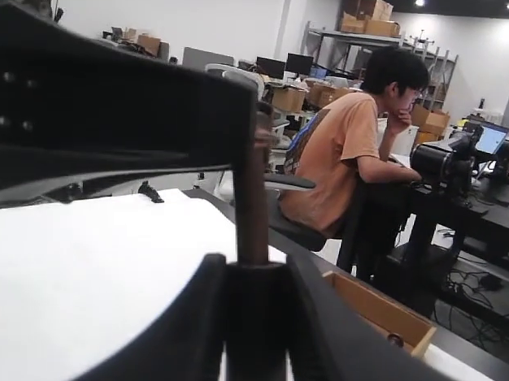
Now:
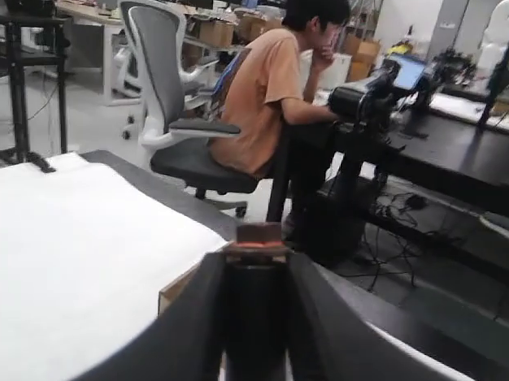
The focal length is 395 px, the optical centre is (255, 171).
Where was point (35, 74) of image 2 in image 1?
hidden
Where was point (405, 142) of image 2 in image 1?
[487, 208]
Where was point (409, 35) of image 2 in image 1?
[480, 108]
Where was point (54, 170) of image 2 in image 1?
[162, 201]
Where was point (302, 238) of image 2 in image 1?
hidden
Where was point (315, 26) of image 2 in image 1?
[393, 91]
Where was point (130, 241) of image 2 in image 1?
hidden
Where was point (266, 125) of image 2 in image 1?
[339, 182]
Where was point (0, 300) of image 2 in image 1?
[129, 300]
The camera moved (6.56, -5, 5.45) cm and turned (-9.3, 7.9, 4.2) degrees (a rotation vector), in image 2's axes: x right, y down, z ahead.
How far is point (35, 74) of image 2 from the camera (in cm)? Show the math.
Match in image 1: hidden, so can't triangulate
Estimated depth ~ 384.5 cm
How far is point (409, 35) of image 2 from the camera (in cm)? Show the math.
Match in image 1: (480, 108)
Lens distortion: small
Corrected for the turn = (480, 108) rotated by (9.3, -7.9, -4.2) degrees = (413, 32)
Disparity in x = 413 - 409 = 4 px, too small to triangulate
Estimated depth ~ 570.9 cm
